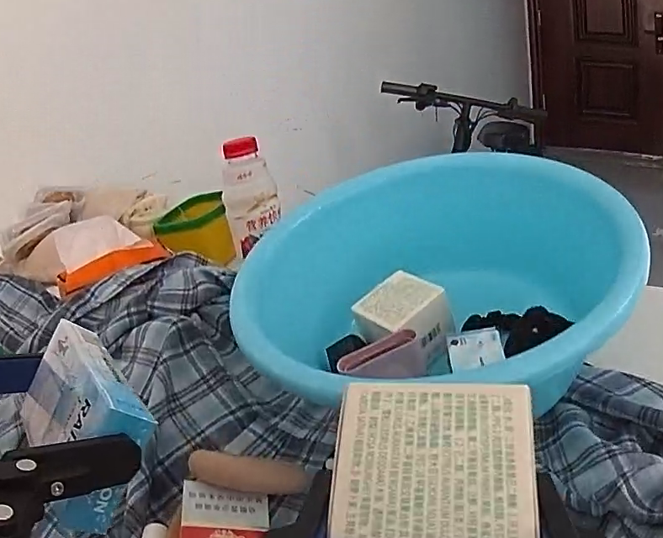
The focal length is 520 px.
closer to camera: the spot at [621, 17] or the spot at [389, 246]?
the spot at [389, 246]

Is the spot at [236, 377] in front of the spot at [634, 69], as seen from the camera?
yes

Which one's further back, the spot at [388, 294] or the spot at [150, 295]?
the spot at [150, 295]

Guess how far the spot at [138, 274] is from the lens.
53.6 centimetres

